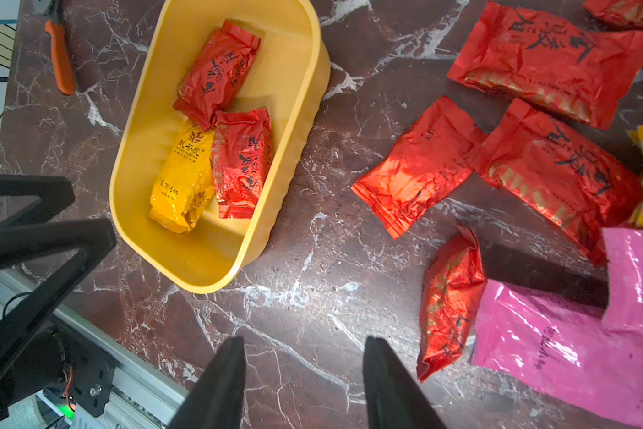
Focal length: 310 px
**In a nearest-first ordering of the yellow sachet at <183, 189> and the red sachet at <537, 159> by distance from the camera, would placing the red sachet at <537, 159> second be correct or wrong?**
wrong

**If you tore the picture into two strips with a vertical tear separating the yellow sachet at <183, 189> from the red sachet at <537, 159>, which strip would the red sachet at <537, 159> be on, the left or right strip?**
right

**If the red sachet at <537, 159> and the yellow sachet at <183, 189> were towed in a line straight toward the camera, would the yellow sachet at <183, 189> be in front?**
no

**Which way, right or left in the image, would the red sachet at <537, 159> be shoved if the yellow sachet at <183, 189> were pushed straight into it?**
right

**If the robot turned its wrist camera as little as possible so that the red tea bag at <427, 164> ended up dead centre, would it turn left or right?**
right

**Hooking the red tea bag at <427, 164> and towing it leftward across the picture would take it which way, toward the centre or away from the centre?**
toward the centre

